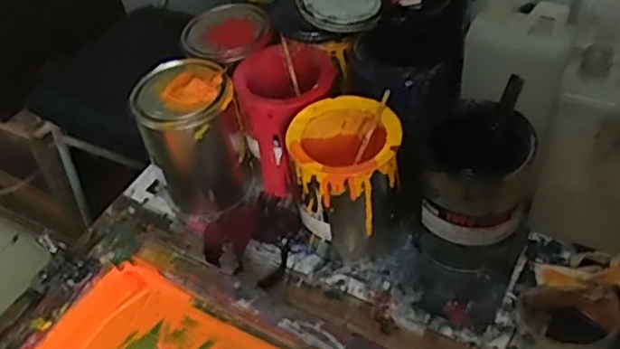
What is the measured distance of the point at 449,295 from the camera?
636 mm

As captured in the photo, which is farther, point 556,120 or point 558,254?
point 558,254

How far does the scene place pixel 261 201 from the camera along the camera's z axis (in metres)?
0.752

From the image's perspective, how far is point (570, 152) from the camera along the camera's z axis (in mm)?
583

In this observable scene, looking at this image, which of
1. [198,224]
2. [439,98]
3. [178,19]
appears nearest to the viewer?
[439,98]

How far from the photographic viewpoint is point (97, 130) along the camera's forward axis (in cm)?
107.4

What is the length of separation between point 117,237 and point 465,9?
0.468m

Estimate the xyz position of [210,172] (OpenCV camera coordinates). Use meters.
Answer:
(-0.112, -0.003, 0.719)

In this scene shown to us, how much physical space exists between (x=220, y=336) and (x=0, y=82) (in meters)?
0.861

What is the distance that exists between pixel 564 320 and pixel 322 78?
13.52 inches

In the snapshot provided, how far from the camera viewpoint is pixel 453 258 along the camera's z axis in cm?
66.6

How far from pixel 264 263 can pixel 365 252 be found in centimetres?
11.0

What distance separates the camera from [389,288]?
0.652 meters

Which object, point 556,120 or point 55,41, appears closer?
point 556,120

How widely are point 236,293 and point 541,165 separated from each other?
31.6cm

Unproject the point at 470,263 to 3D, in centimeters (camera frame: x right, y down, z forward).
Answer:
(16.4, 9.1, 65.8)

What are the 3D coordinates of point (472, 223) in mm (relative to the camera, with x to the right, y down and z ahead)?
(151, 46, 600)

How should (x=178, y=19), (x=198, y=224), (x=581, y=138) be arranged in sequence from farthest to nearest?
(x=178, y=19), (x=198, y=224), (x=581, y=138)

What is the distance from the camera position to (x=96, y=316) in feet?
2.113

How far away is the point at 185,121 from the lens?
2.103ft

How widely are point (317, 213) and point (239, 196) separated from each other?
154mm

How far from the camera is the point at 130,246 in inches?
26.69

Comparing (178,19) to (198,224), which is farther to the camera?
(178,19)
